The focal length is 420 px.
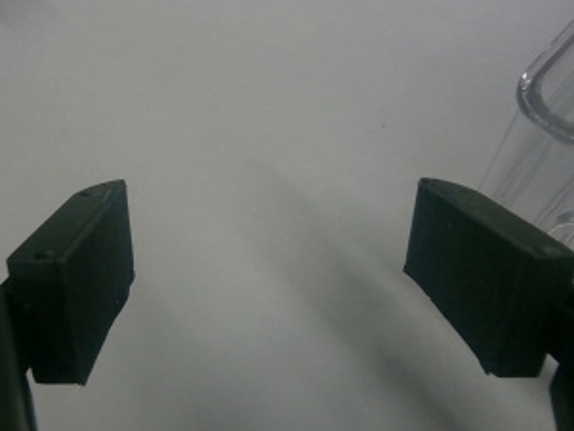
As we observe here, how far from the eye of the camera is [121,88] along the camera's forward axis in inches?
7.90

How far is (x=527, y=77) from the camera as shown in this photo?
0.16 m

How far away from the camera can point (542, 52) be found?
16.9 centimetres

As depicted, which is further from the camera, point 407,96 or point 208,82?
point 208,82

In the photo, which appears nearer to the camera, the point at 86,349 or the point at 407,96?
the point at 86,349

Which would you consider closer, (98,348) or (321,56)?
(98,348)

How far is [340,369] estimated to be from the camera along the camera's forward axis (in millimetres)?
133

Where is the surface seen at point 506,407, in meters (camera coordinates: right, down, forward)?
(0.061, 0.054, 0.123)

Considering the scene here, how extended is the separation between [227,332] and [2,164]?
14.8 centimetres

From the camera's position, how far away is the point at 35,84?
0.700ft

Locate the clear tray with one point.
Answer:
[571, 109]

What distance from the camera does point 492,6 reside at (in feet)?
0.60

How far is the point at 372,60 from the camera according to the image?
18.1 cm

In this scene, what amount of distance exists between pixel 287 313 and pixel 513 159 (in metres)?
0.10

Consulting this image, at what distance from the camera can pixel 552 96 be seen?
0.16 metres

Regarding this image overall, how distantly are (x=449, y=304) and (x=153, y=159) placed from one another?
13.4 centimetres

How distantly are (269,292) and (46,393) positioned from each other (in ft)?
0.30

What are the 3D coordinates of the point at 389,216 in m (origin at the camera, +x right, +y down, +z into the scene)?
(0.036, 0.000, 0.151)
